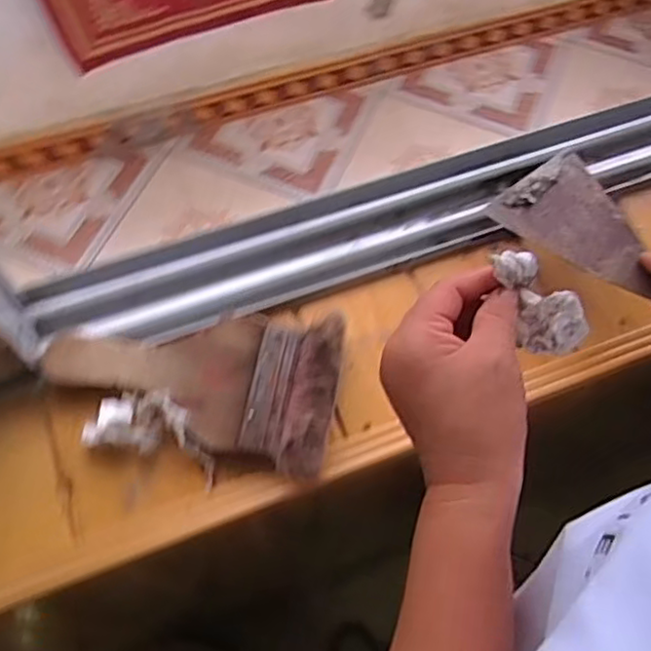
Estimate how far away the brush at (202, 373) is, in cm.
43.8
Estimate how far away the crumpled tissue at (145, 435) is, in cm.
43.1
